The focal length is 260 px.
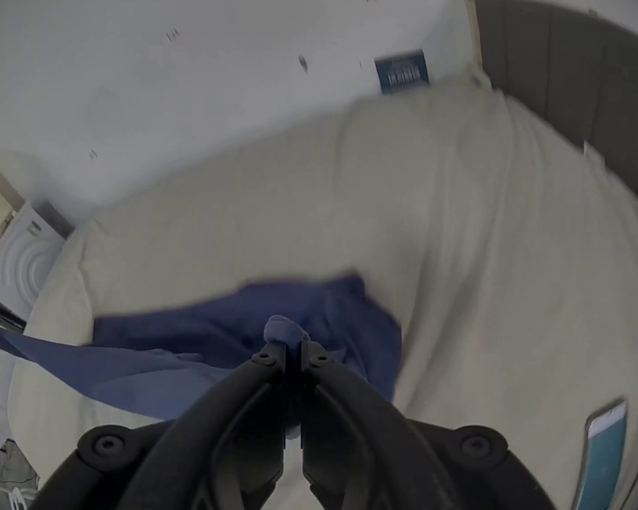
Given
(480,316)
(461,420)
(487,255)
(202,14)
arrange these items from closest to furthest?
(461,420) < (480,316) < (487,255) < (202,14)

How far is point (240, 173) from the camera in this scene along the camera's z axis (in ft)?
1.934

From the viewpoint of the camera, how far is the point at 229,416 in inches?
2.34

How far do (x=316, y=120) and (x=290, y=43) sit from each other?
289mm

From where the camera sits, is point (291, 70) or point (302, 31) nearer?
point (302, 31)

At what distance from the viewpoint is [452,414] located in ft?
0.685

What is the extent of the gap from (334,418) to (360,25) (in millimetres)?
914

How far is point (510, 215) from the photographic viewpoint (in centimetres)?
29.3

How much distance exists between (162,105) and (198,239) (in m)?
0.603

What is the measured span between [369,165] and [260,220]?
23.1 cm

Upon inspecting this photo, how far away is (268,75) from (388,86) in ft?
1.306

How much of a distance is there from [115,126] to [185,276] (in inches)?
31.27

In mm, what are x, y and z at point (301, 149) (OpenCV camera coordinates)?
(-39, -251, 571)

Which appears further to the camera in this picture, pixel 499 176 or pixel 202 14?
pixel 202 14

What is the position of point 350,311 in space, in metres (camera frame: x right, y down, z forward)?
(0.036, 0.065, 0.285)

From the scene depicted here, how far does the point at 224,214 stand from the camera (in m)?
0.512

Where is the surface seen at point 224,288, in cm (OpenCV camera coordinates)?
(-15.3, 5.6, 39.5)

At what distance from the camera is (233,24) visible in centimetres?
52.1

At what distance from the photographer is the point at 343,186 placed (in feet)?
1.453

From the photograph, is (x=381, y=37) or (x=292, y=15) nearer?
(x=292, y=15)

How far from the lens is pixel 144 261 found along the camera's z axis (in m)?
0.510

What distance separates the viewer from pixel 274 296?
350 millimetres

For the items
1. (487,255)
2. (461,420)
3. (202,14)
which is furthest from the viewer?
(202,14)
